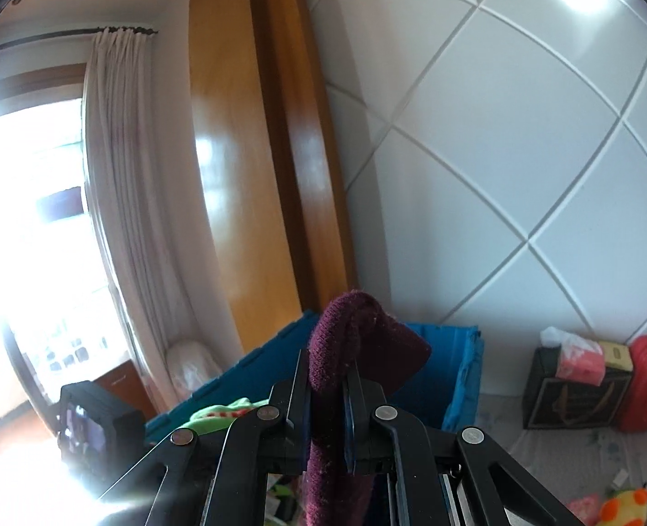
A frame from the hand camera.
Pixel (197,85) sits 69 centimetres from the camera.
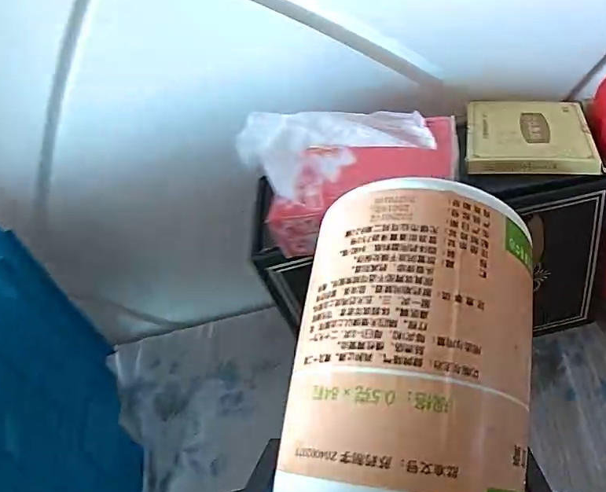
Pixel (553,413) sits 19 centimetres from the camera.
